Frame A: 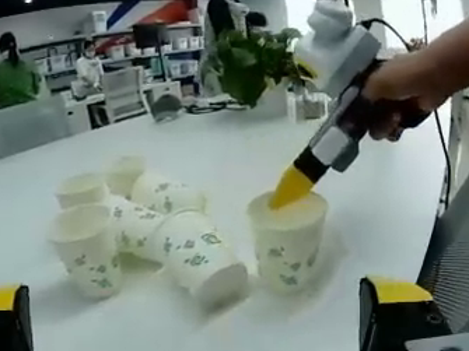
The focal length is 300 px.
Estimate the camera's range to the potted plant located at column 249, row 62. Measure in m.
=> 0.806
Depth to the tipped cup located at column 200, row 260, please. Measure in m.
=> 0.246
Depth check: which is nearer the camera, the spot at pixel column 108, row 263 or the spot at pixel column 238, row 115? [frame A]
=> spot at pixel column 108, row 263
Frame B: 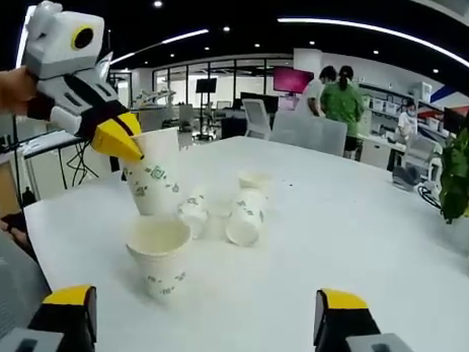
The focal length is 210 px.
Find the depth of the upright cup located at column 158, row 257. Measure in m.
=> 0.188
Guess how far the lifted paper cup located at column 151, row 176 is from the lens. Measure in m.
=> 0.194
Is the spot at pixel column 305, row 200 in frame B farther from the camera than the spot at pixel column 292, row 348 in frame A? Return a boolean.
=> True
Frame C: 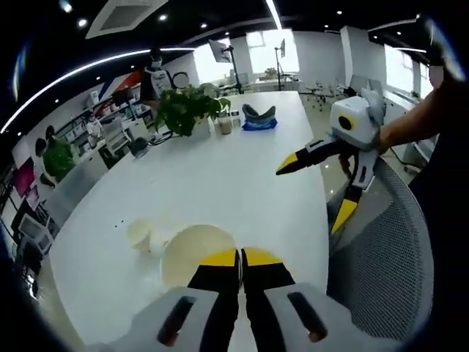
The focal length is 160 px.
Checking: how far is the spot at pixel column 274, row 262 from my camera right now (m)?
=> 0.081
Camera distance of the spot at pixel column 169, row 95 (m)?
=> 0.671
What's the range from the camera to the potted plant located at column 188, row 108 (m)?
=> 0.637
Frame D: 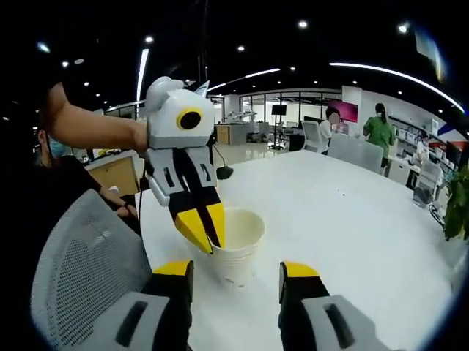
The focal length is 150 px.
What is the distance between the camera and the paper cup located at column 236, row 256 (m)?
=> 0.150
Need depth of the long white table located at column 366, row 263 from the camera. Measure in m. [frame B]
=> 0.310
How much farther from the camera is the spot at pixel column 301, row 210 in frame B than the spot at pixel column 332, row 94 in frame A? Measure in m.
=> 0.214
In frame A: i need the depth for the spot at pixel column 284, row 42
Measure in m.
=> 0.847
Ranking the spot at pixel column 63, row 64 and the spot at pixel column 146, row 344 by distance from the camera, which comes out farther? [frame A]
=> spot at pixel column 63, row 64
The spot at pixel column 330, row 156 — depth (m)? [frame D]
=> 1.012
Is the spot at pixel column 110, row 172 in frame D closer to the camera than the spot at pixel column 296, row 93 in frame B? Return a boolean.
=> True
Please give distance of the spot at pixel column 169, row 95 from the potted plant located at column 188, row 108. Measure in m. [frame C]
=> 0.173
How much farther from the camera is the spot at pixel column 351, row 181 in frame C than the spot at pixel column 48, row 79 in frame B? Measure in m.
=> 0.046
